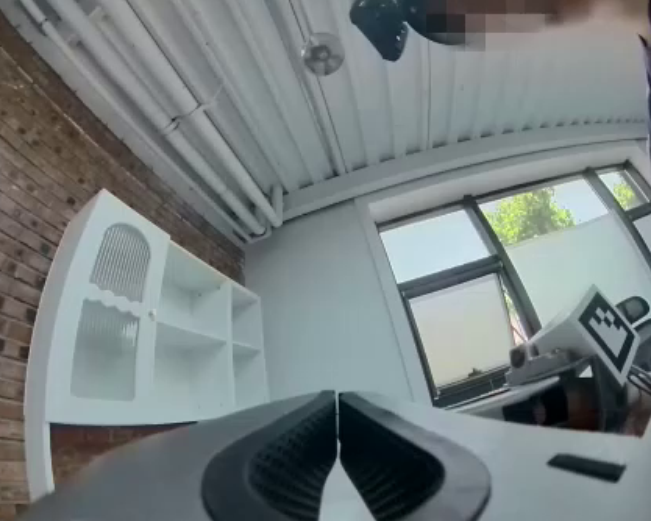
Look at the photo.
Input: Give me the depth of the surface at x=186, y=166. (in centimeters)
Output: 126.2 cm.
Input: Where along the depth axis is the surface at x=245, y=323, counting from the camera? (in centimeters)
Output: 132.4 cm.
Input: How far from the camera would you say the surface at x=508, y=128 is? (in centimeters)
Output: 171.3 cm.
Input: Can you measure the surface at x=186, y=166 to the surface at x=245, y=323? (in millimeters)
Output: 999 mm.
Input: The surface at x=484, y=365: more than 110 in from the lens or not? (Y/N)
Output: N.
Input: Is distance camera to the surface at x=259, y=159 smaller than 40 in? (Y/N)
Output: N.
